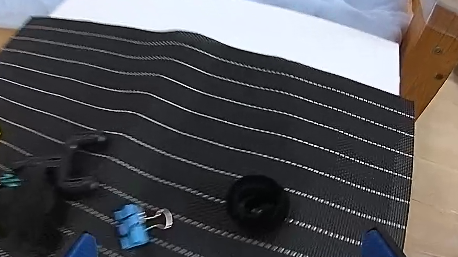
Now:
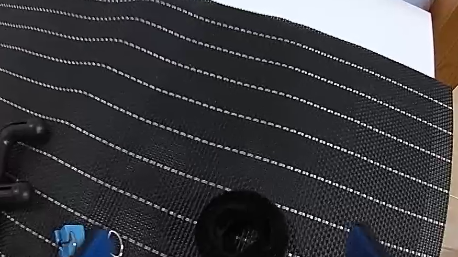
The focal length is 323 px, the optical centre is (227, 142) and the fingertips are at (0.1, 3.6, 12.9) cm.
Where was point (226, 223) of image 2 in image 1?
[246, 198]
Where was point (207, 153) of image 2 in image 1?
[230, 154]
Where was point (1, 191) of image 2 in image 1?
[72, 183]
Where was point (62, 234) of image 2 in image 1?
[122, 214]
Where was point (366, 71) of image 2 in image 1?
[344, 94]
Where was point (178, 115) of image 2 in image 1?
[207, 129]
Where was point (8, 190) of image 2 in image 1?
[78, 182]
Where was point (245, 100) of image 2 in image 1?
[256, 118]
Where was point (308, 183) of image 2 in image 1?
[305, 174]
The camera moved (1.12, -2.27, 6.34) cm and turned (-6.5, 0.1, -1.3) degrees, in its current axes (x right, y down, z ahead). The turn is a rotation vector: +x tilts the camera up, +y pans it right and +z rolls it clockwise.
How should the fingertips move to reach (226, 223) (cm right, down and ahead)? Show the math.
Same point in image 1: (246, 198)
Lens distortion: small
Corrected for the turn = (246, 198) rotated by (6.5, -0.1, 1.3) degrees = (244, 161)
Parallax in y = 161 − 223 = -62 px
Pixels from centre = 161 − 142 = 19 px
Depth = (focal length × move down − pixels from centre × move ahead) / parallax = (323 × (-2.27) − 19 × 6.34) / (-62) = (-733.21 − 120.46) / (-62) = -853.67 / (-62) = 13.8 cm
Right of the camera = (x − centre x) × depth / focal length = (226 − 227) × 13.8 / 323 = 0.0 cm
Down from the camera = (y − centre y) × depth / focal length = (223 − 142) × 13.8 / 323 = 3.5 cm
Offset = (right, down, depth) − fingertips = (0.0, 3.5, 13.8) − (0.1, 3.6, 12.9) = (-0.1, -0.1, 0.9) cm
Is that point where the fingertips would close? maybe
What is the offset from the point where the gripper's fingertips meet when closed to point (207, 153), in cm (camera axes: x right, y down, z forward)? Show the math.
Same point in image 1: (230, 154)
Lens distortion: small
Corrected for the turn = (230, 154) rotated by (6.5, -0.1, 1.3) degrees = (230, 117)
Parallax in y = 117 − 153 = -36 px
Pixels from centre = 117 − 142 = -25 px
Depth = (focal length × move down − pixels from centre × move ahead) / parallax = (323 × (-2.27) − (-25) × 6.34) / (-36) = (-733.21 − (-158.5)) / (-36) = -574.71 / (-36) = 16.0 cm
Right of the camera = (x − centre x) × depth / focal length = (207 − 227) × 16.0 / 323 = -1.0 cm
Down from the camera = (y − centre y) × depth / focal length = (153 − 142) × 16.0 / 323 = 0.5 cm
Offset = (right, down, depth) − fingertips = (-1.0, 0.5, 16.0) − (0.1, 3.6, 12.9) = (-1.1, -3.1, 3.1) cm
Is that point where the fingertips would close? no
